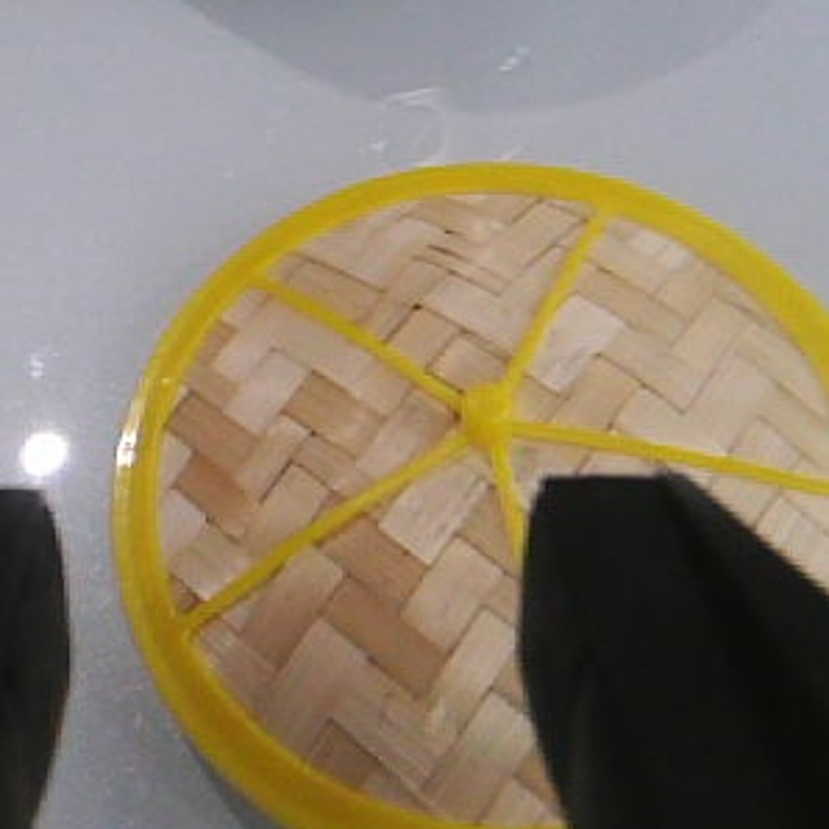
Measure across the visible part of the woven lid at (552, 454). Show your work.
Real span ≈ 22.1 cm
Endpoints: (193, 739), (782, 273)
Span in pixels = √((782 − 193)² + (739 − 273)²) = 751 px
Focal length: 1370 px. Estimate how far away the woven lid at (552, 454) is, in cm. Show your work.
Depth = focal length × real span ÷ span in pixels = 1370 × 22.1 ÷ 751 = 40.3 cm
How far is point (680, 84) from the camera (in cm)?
49.9
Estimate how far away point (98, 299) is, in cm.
47.5
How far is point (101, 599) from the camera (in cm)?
40.7
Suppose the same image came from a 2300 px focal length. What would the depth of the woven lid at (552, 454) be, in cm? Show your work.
Depth = focal length × real span ÷ span in pixels = 2300 × 22.1 ÷ 751 = 67.7 cm
